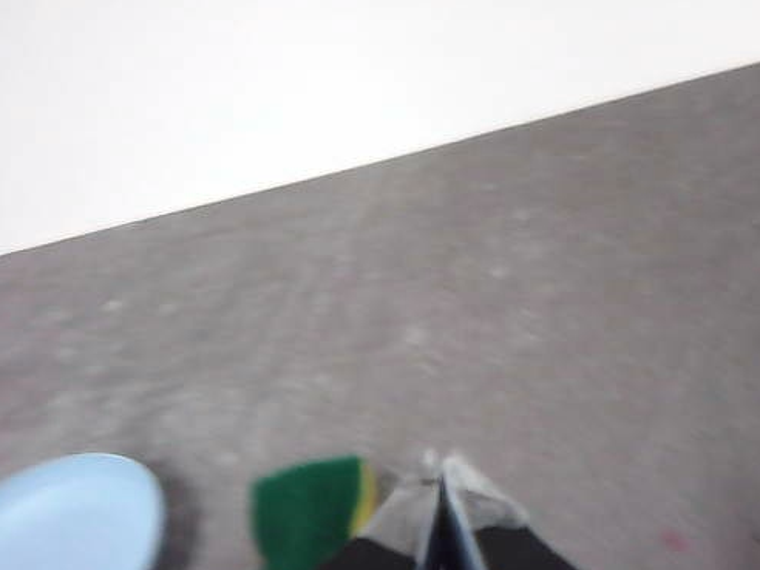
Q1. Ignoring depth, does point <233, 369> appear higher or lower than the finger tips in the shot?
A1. In the shot, point <233, 369> appears higher than the finger tips.

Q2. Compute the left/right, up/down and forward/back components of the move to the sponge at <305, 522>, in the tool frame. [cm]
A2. You'd move 7.1 cm left, 14.6 cm down and 18.6 cm forward.

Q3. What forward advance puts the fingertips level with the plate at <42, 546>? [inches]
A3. 10.2 in ahead.

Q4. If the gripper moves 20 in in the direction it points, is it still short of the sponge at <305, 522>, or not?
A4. nope

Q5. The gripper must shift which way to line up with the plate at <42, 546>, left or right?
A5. Looks like left.

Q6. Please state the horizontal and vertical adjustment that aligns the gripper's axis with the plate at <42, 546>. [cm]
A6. The in-plane displacement from the gripper axis to the plate at <42, 546> amounts to 25.9 cm left and 21.7 cm down.

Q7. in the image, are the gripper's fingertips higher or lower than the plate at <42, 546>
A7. In the image, the gripper's fingertips appear higher than the plate at <42, 546>.

